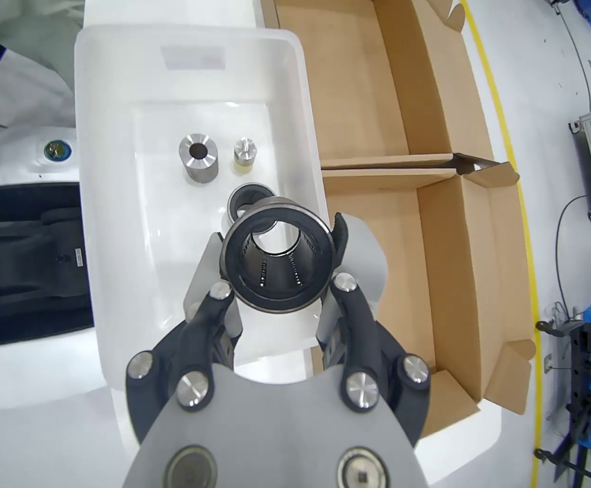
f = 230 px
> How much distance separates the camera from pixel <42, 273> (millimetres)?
463
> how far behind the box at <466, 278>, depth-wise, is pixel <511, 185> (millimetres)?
122
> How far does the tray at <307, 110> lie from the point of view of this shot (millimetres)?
207
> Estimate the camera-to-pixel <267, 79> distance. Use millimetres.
256
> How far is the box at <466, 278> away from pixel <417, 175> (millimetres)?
157
